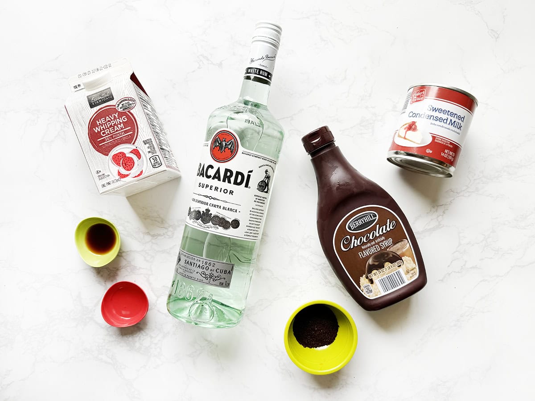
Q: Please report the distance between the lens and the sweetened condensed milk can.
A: 53.9 centimetres.
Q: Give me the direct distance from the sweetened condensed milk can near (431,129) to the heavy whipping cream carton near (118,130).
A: 31.7 centimetres.
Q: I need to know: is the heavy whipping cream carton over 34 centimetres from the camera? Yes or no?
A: Yes.
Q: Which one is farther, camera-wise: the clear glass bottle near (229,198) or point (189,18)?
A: Point (189,18).
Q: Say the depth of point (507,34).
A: 60.3 centimetres.
